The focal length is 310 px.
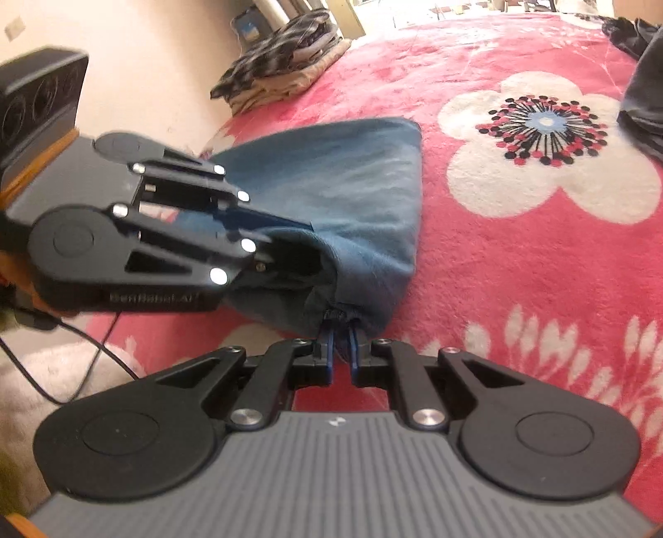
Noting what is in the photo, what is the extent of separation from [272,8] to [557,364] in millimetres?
1679

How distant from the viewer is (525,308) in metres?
0.152

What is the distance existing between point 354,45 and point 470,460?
0.770m

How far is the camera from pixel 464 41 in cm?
40.7

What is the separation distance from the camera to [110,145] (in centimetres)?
14.1

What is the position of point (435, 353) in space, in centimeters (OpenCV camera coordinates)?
(5.6, 5.4, 16.3)

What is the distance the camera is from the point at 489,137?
0.809 feet

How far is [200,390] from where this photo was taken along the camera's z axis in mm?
65

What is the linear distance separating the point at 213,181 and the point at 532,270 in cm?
19.5

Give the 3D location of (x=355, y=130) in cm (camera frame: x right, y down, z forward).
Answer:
(1.7, -11.9, 27.5)

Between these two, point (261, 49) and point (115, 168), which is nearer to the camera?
point (115, 168)

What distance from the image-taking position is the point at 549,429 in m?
0.046

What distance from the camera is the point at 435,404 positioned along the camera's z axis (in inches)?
2.44

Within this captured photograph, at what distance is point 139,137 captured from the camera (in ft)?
0.528

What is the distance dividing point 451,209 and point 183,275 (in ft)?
0.607

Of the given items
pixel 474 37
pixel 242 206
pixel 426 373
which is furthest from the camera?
pixel 474 37

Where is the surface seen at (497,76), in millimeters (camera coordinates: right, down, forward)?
(204, -229, 307)

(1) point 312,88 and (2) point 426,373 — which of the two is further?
(1) point 312,88

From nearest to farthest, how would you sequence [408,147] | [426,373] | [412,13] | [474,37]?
[426,373] < [408,147] < [474,37] < [412,13]

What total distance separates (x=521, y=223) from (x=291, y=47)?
0.514m

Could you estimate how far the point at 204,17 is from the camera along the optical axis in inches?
44.29

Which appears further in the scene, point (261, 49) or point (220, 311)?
point (261, 49)

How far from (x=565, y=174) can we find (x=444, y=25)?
0.518m
